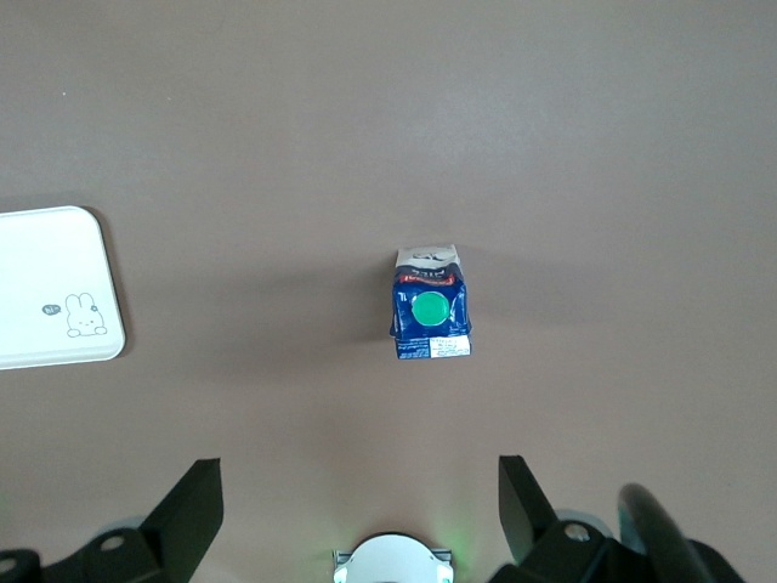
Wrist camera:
[request] how much further forward from fingertips to the milk
In m, please. Reply in plain English.
[reply] 0.283 m along the approach axis.
[request] For a straight-on approach to the milk, what lateral and vertical repositioning does the gripper need first (m)? Reply in plain English.
[reply] It needs 0.052 m right and 0.015 m up.
